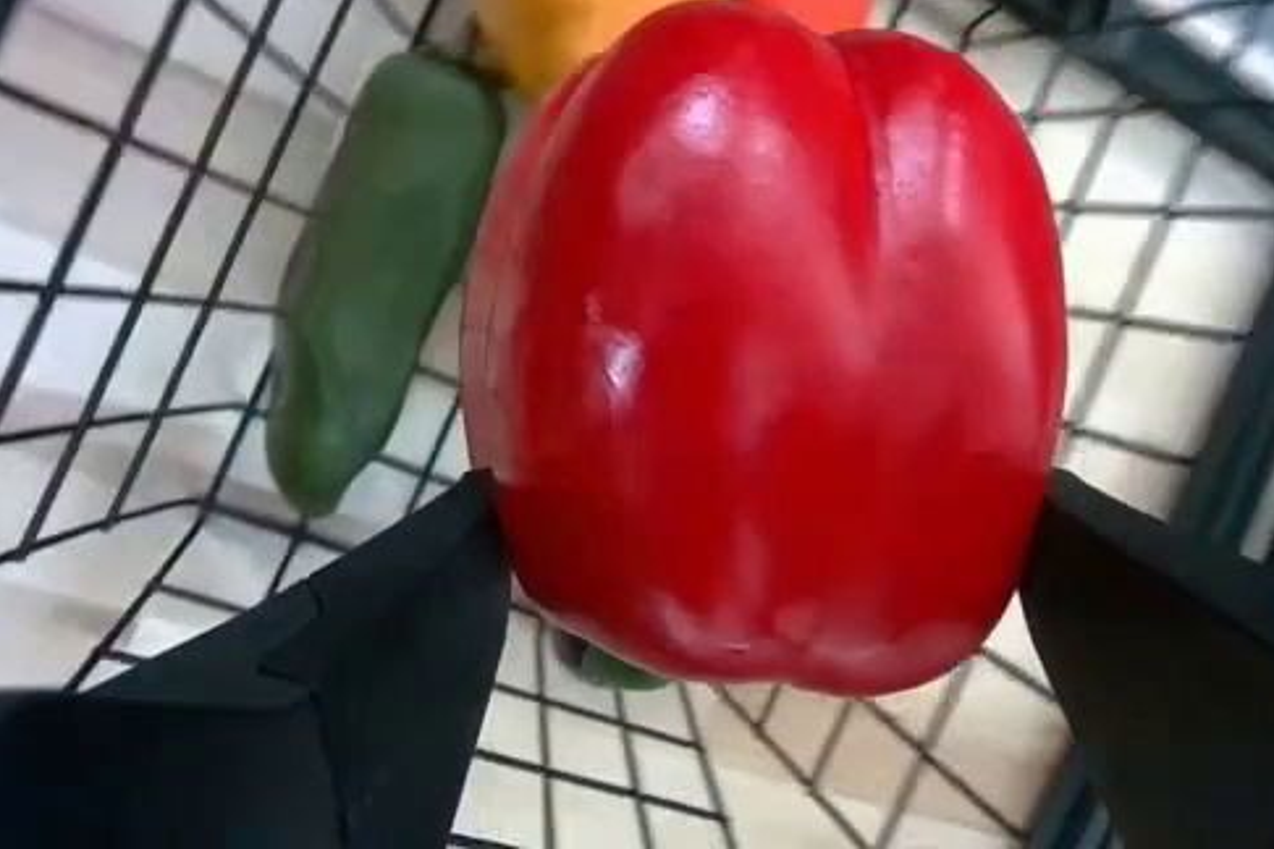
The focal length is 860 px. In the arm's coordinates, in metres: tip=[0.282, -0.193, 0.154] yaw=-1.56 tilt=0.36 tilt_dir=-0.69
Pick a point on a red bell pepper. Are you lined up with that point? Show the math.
Red bell pepper: pixel (769, 355)
Spot straight below the gripper: (785, 516)
Offset right in the picture: about -0.010 m
Offset up in the picture: about 0.022 m
Picture right, in the arm's axes = (cos(yaw), sin(yaw)) = (cos(-1.56), sin(-1.56)) = (0.011, -1.000)
Picture up, in the arm's axes = (-sin(yaw), cos(yaw)) = (1.000, 0.011)
Move = offset right * picture right + offset up * picture up = -0.010 * (0.011, -1.000) + 0.022 * (1.000, 0.011) = (0.022, 0.010) m
Target = tip + move = (0.282, -0.193) + (0.022, 0.010) = (0.304, -0.183) m
Length of the move = sqrt(0.022^2 + 0.010^2) = 0.024 m
Lined up (within 0.02 m)? 0.024 >= 0.02, so no
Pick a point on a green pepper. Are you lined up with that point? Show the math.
Green pepper: pixel (368, 273)
Spot straight below the gripper: (785, 516)
Offset right in the picture: about -0.068 m
Offset up in the picture: about 0.033 m
Picture right, in the arm's axes = (cos(yaw), sin(yaw)) = (cos(-1.56), sin(-1.56)) = (0.011, -1.000)
Picture up, in the arm's axes = (-sin(yaw), cos(yaw)) = (1.000, 0.011)
Move = offset right * picture right + offset up * picture up = -0.068 * (0.011, -1.000) + 0.033 * (1.000, 0.011) = (0.032, 0.068) m
Target = tip + move = (0.282, -0.193) + (0.032, 0.068) = (0.314, -0.125) m
Length of the move = sqrt(0.032^2 + 0.068^2) = 0.075 m
Lined up (within 0.02 m)? 0.075 >= 0.02, so no
